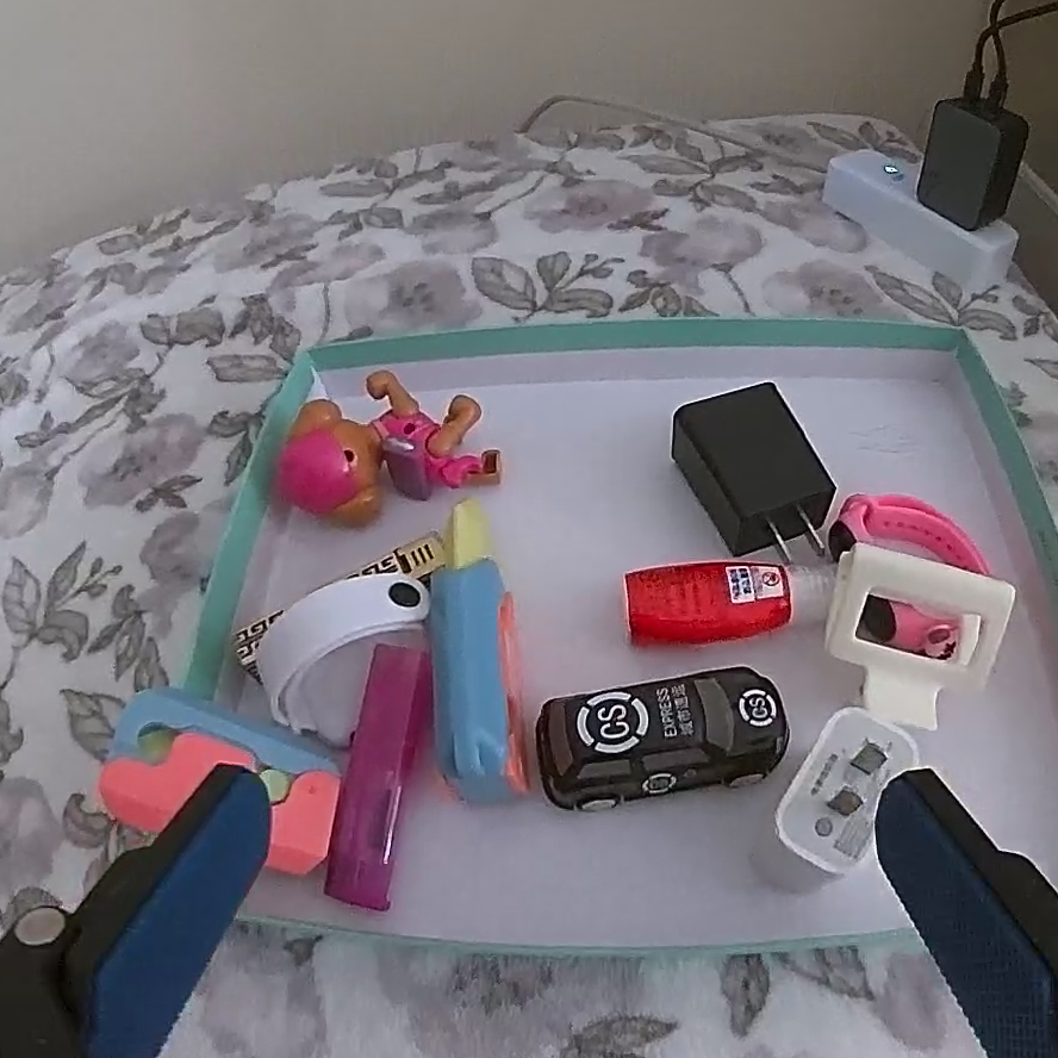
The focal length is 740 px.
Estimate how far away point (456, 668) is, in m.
0.20
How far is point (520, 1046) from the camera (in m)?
0.17
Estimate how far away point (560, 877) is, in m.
0.20
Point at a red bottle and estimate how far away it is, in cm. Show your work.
Position in the image: (703, 601)
Opposite edges: (727, 562), (733, 639)
Size in pixels = sqrt((733 - 727)^2 + (639 - 562)^2) = 77 px
True size ≈ 2.4 cm
Depth = focal length * true size / size in pixels = 740 * 2.4 / 77 = 23.1 cm
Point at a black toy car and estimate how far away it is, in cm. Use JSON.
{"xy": [696, 729], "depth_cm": 19.3}
